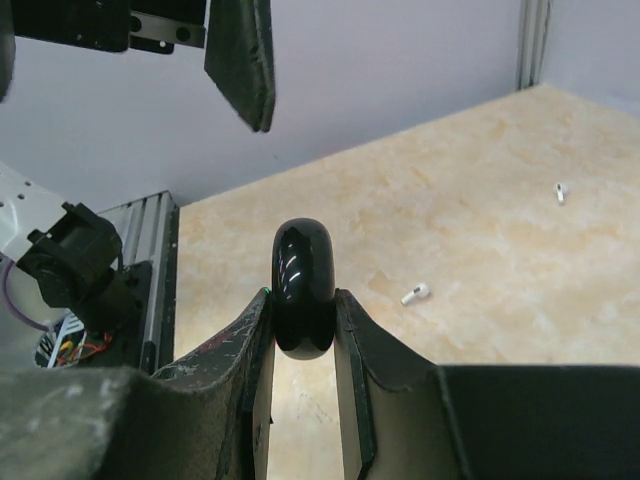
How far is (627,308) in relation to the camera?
13.68 inches

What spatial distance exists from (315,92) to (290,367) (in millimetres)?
496

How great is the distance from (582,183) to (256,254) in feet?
1.40

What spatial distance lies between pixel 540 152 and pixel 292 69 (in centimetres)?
41.0

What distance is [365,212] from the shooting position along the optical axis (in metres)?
0.54

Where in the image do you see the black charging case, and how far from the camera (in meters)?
[303,285], 0.120 meters

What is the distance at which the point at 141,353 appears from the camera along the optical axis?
0.43 m

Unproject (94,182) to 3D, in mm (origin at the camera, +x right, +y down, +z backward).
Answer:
(-400, -108, -689)

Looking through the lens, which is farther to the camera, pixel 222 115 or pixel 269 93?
pixel 222 115

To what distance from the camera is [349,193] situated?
1.926ft

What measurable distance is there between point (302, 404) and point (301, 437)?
0.098 ft

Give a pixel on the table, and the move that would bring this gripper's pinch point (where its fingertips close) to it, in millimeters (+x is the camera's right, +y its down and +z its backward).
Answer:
(480, 261), offset (180, 0, -280)

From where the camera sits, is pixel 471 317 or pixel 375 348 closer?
pixel 375 348

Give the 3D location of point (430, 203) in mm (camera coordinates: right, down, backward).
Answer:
(149, -53, -526)

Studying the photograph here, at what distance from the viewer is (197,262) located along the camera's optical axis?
1.795 feet

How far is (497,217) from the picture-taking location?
18.72 inches

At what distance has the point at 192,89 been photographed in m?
0.64

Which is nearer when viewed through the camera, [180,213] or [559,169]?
[559,169]

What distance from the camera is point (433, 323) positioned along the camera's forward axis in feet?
1.26
